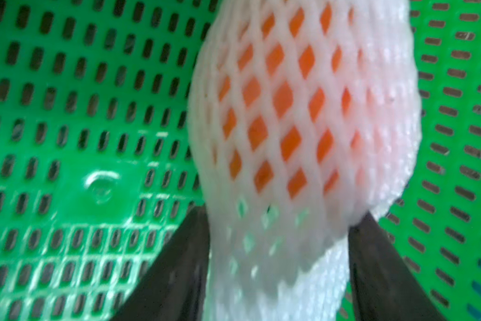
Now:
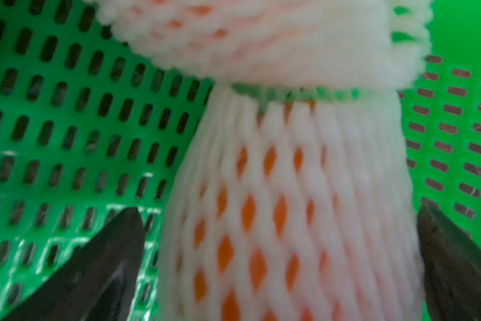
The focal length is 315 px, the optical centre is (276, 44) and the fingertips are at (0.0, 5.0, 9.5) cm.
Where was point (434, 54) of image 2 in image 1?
out of view
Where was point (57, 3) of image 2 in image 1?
out of view
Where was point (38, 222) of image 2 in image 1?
[68, 108]
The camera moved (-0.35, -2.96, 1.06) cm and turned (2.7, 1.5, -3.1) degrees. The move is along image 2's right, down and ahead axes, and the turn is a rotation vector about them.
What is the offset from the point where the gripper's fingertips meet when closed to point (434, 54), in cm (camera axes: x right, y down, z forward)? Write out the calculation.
Same point in image 1: out of view, so can't triangulate
Depth ≈ 13.5 cm
Right of the camera = (x - centre x) · depth / focal length = (434 - 276) · 13.5 / 315 = 6.8 cm
Down from the camera = (y - centre y) · depth / focal length = (54 - 44) · 13.5 / 315 = 0.4 cm
Offset = (right, down, depth) - fingertips = (6.8, 0.4, 13.5) - (0.0, 5.0, 9.5) = (6.8, -4.6, 4.0) cm
Between the fingers? no
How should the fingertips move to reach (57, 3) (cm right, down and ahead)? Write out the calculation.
Same point in image 1: out of view, so can't triangulate
Depth ≈ 9.6 cm
Right of the camera = (x - centre x) · depth / focal length = (57 - 276) · 9.6 / 315 = -6.7 cm
Down from the camera = (y - centre y) · depth / focal length = (3 - 44) · 9.6 / 315 = -1.2 cm
Offset = (right, down, depth) - fingertips = (-6.7, -1.2, 9.6) - (0.0, 5.0, 9.5) = (-6.7, -6.2, 0.1) cm
Between the fingers? no
